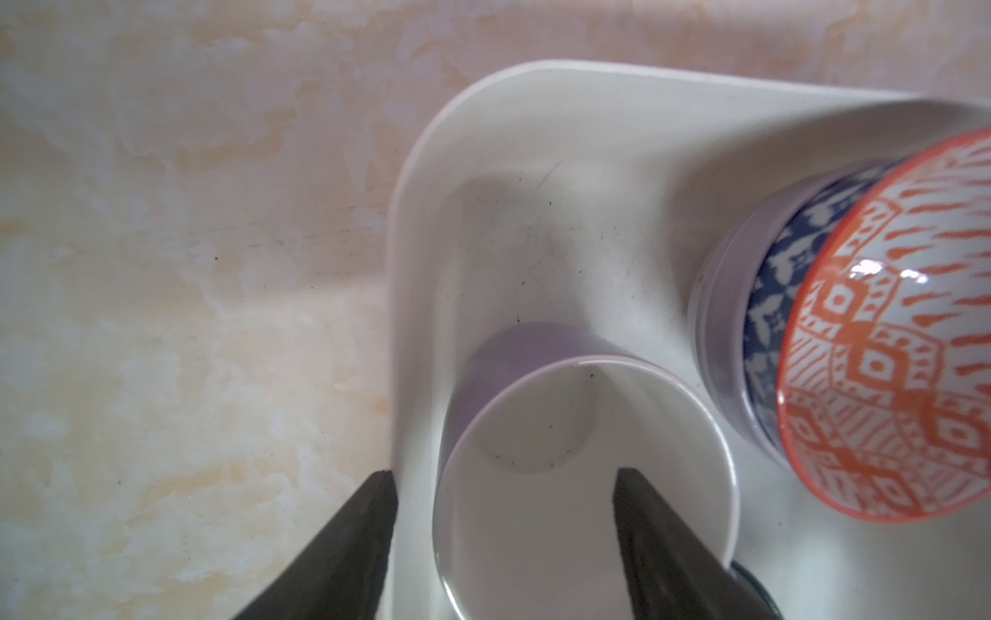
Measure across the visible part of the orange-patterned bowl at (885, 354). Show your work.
Actual size ≈ 11.1 cm
Opposite edges: (884, 179), (884, 522)
Size in the image = 522 - 179 = 343 px
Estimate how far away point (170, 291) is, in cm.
16.1
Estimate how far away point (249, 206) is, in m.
0.162
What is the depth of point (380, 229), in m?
0.168
